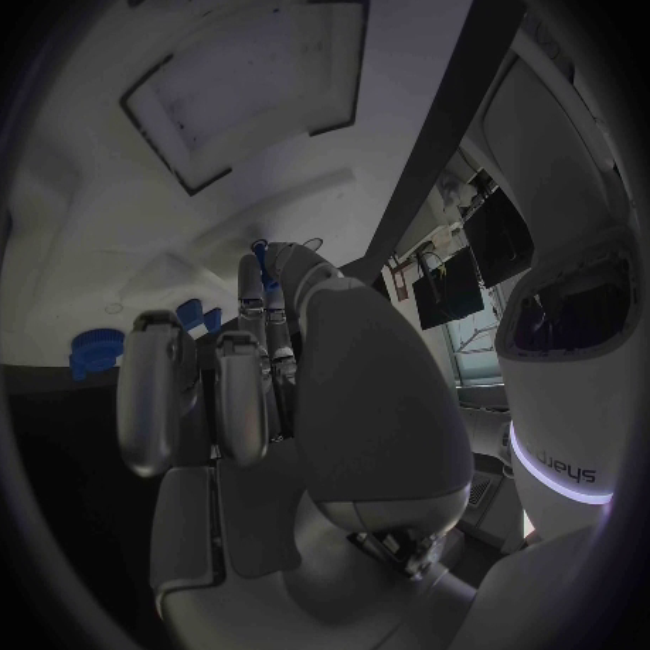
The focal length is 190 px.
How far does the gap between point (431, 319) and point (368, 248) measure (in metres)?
1.35

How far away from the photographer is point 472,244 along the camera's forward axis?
91.4cm

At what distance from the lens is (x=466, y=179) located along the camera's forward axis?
686mm

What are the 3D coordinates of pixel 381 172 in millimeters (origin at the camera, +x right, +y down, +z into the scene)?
(42, -88, 118)

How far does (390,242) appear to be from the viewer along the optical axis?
272mm

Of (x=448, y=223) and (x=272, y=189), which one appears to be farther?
(x=448, y=223)

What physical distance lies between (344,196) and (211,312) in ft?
0.50

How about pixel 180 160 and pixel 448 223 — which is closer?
pixel 180 160

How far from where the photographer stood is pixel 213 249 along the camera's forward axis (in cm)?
10.7

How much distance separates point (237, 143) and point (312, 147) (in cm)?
4.5

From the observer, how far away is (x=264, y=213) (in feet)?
0.34

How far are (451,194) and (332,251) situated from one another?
1.02 meters

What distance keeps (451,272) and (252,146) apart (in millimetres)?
1472

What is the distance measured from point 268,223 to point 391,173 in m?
0.10

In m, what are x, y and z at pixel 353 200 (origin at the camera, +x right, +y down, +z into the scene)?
(0.022, -0.075, 0.131)

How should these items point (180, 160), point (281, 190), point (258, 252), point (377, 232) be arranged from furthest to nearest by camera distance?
point (377, 232)
point (258, 252)
point (281, 190)
point (180, 160)

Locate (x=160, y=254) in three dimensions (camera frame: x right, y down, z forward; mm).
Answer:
(-98, -34, 85)

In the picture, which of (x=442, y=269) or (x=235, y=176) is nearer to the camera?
(x=235, y=176)

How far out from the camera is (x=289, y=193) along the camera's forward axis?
0.10 metres

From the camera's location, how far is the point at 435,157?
12.4cm

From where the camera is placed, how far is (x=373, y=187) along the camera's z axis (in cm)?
13.1

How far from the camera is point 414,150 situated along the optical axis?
0.357 ft

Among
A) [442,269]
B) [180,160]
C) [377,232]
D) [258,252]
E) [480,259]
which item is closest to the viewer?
[180,160]
